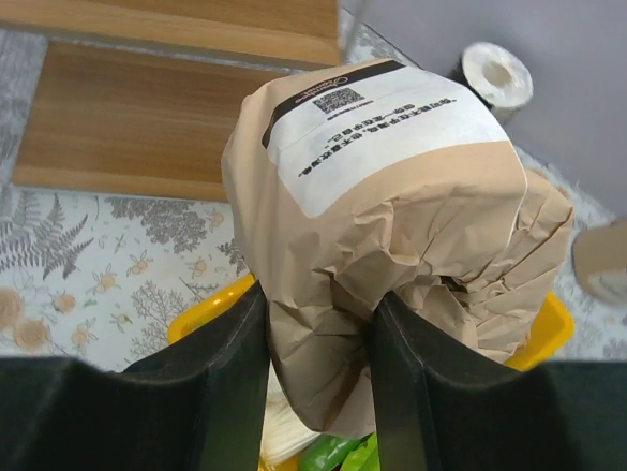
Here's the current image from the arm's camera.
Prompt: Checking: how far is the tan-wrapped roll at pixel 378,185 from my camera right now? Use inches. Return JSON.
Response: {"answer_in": 4.2}

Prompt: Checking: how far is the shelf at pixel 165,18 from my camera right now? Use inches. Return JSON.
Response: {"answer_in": 10.0}

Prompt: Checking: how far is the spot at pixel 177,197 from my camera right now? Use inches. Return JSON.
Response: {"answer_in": 18.8}

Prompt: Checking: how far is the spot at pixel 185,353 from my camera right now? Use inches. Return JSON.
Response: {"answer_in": 3.2}

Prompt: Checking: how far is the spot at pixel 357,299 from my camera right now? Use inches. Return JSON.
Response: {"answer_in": 4.5}

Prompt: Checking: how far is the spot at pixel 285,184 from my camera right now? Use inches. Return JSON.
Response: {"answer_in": 4.8}

